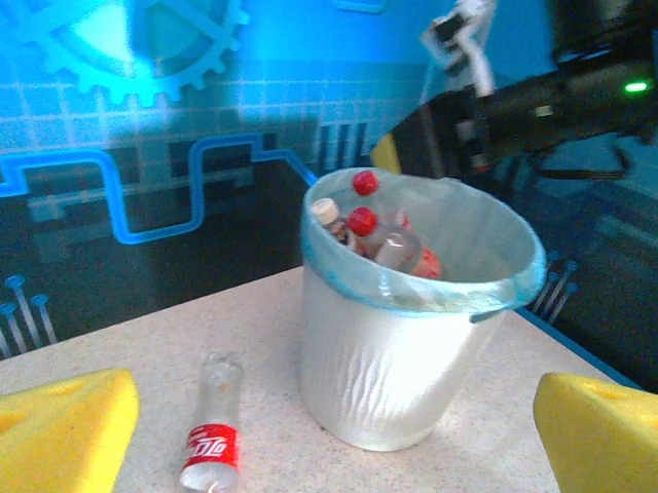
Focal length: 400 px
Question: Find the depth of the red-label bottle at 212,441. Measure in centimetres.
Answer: 44.4 centimetres

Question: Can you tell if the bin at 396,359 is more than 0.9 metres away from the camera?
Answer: no

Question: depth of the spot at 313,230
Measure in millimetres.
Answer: 398 millimetres

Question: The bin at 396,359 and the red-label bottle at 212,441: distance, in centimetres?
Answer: 22.6 centimetres

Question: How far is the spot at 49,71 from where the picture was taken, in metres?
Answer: 0.440 metres

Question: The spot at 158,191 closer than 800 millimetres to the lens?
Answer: yes

